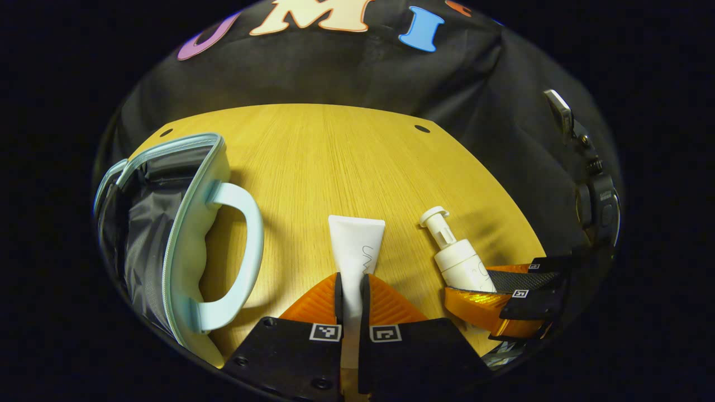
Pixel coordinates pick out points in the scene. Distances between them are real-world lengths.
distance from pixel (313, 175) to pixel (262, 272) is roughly 17 cm
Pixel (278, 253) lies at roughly 16 cm from the camera.
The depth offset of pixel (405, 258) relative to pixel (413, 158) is -16 cm.
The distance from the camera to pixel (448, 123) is 58 cm.
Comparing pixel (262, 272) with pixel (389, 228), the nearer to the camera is pixel (262, 272).
